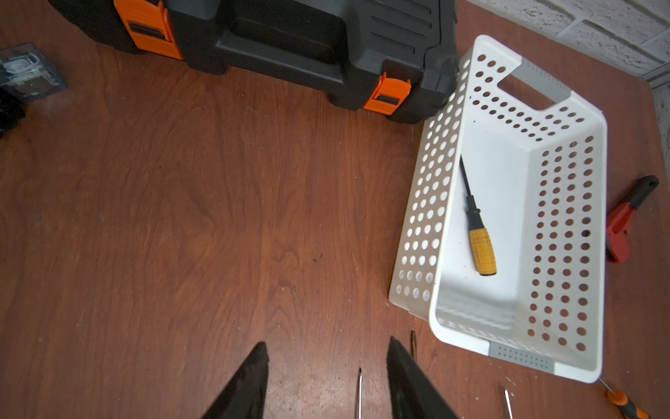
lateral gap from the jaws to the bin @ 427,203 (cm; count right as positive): +10.6
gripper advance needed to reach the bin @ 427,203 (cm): 16.3
